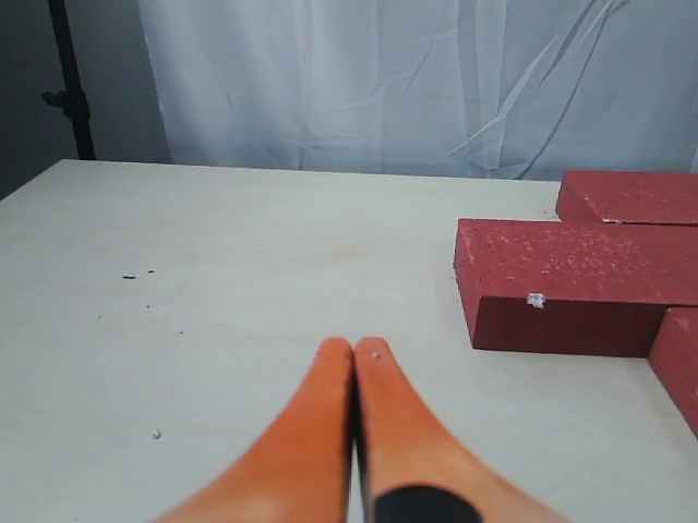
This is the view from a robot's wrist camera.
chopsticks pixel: no chopsticks in this image
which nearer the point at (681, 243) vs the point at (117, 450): the point at (117, 450)
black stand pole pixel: (68, 88)
